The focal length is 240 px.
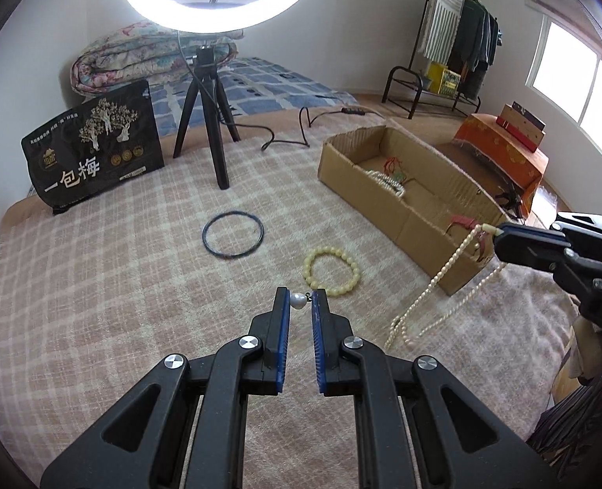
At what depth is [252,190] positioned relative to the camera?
31.3 centimetres

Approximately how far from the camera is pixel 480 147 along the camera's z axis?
48.63 inches

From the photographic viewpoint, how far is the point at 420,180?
37.3 cm

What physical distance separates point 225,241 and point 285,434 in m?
0.203

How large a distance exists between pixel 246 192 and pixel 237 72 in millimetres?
864

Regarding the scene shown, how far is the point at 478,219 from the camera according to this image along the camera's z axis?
1.026 feet

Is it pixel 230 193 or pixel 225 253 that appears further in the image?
pixel 230 193

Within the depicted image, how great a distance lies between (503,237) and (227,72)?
110.5 centimetres

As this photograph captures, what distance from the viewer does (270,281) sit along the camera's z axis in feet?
0.773

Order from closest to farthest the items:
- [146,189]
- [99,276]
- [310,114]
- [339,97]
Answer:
[99,276], [146,189], [310,114], [339,97]

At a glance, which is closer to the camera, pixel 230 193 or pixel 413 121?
pixel 230 193

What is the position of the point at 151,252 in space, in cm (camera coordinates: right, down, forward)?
(-16.7, 1.0, 23.4)

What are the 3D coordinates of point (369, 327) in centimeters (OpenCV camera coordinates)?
(6.5, 7.9, 21.6)

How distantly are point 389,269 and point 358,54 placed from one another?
2000mm

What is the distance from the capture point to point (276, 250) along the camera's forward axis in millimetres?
260

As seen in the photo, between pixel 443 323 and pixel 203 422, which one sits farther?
pixel 443 323

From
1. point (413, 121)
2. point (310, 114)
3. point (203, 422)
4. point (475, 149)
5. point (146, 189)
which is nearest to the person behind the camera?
point (203, 422)

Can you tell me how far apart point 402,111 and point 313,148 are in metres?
1.758

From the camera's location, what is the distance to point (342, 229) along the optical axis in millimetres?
290

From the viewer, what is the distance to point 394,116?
152.9 cm

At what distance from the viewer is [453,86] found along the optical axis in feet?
5.178

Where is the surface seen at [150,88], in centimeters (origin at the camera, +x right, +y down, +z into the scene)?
(-59.1, -60.6, 66.5)

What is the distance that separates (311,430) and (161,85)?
42.70 inches
